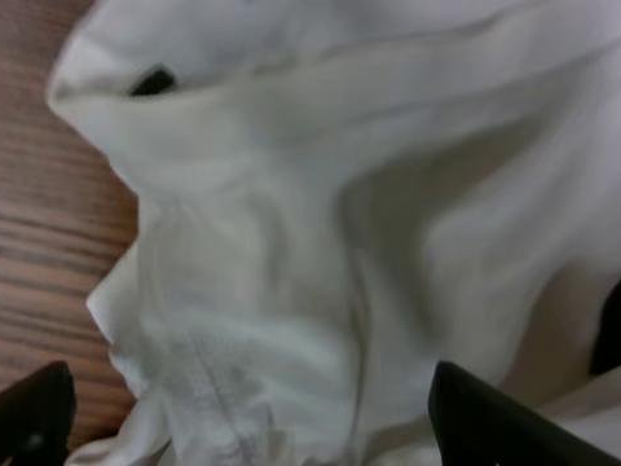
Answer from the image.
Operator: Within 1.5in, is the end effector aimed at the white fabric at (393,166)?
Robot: no
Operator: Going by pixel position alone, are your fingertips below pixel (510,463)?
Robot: no
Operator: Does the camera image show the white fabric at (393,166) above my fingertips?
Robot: yes
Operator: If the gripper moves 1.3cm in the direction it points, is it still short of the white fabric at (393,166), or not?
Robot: yes
